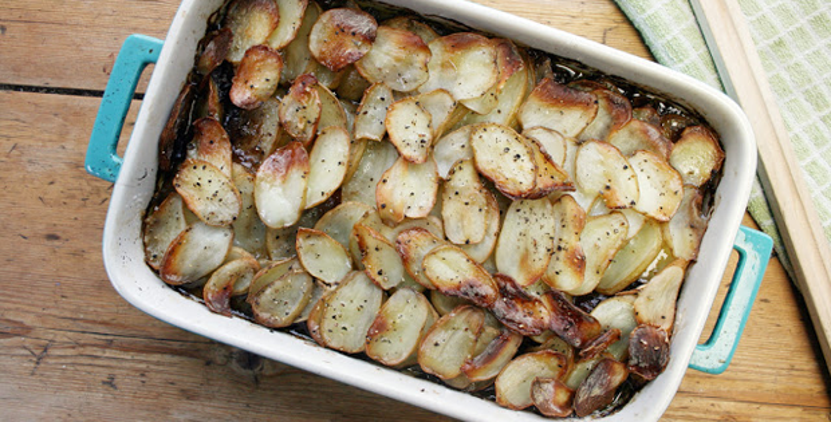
point-to-point distance the spot at (157, 138)–the teal dish handle seen at (118, 105):
2.9 cm
3D dist the spot at (661, 336) to the baked potato slice seen at (282, 186):
22.1 cm
depth at the teal dish handle seen at (118, 105):
44.7 cm
